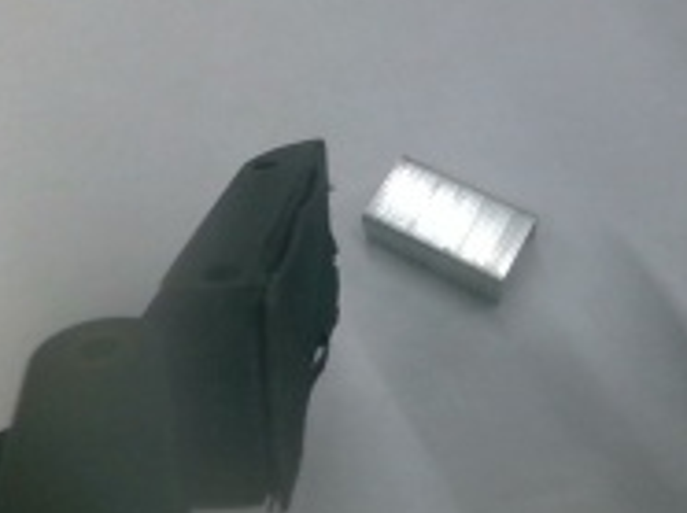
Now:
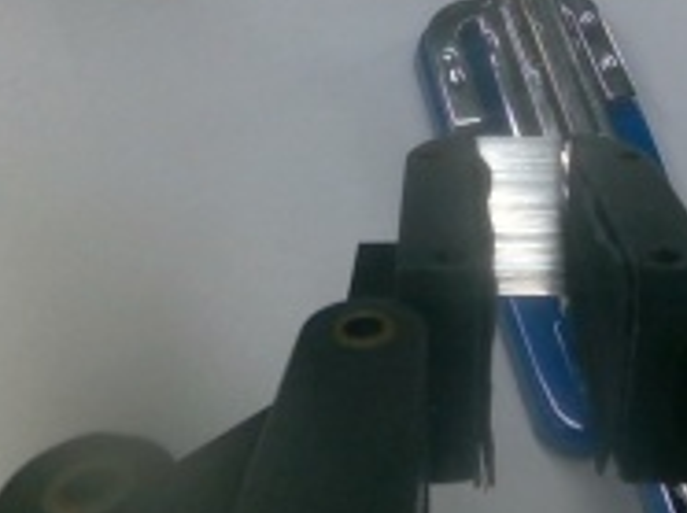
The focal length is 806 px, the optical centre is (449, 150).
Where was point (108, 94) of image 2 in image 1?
out of view
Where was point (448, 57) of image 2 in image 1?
out of view
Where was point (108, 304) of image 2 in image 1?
out of view
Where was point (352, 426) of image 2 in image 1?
on the gripper
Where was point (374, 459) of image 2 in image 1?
on the gripper
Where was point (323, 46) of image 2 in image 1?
out of view
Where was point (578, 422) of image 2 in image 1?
out of view
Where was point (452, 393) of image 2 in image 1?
on the gripper
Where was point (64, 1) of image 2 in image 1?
out of view
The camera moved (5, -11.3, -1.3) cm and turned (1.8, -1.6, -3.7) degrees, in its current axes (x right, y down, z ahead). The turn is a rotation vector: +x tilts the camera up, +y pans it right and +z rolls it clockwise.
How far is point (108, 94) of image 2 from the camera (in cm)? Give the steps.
In image 1: out of view, so can't triangulate
Depth by eye ≈ 24.6 cm
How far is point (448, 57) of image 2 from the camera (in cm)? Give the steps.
In image 1: out of view, so can't triangulate
Depth by eye ≈ 23.1 cm
